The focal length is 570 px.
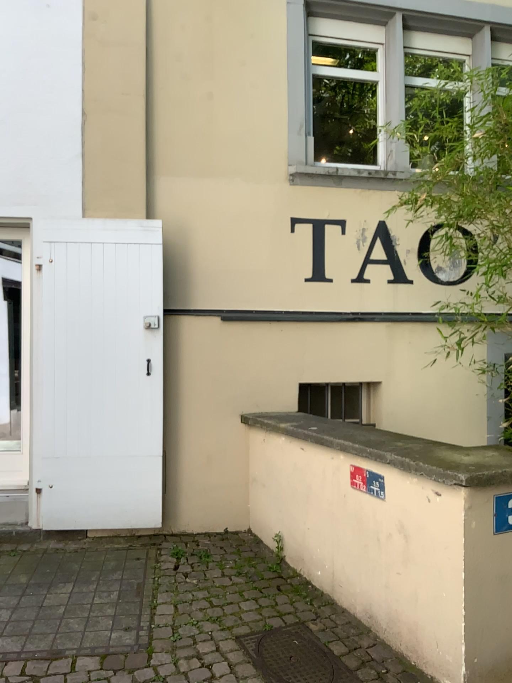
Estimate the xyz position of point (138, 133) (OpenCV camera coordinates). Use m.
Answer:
(-0.83, -1.44, 3.98)

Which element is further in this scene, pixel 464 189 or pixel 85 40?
pixel 85 40

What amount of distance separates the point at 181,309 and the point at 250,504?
147cm

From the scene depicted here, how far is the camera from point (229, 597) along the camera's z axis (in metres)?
3.08

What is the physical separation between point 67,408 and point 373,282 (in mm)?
2445

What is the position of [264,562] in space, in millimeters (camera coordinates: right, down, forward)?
(43, 1381, 3518)

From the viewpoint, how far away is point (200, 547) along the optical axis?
3768 mm

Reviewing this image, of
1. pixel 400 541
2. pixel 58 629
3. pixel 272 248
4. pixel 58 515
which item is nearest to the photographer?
pixel 400 541

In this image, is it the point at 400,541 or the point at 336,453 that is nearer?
the point at 400,541

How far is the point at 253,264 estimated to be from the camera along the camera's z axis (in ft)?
13.9

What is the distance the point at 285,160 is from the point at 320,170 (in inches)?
11.0

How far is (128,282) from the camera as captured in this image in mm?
3809

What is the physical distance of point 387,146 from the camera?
4590 millimetres

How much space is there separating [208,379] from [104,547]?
4.26ft

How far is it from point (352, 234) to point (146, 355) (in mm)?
1842

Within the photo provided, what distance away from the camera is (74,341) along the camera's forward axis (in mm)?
3770

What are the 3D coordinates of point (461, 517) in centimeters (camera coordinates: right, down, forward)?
(80, 70, 223)

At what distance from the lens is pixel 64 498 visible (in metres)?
3.77

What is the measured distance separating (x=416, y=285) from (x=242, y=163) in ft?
5.40

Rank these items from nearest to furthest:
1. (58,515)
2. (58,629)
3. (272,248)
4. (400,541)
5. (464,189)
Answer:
(400,541) < (58,629) < (464,189) < (58,515) < (272,248)

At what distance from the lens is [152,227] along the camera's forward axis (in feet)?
12.6

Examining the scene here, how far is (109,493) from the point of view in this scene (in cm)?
379

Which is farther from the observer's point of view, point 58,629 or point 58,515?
point 58,515
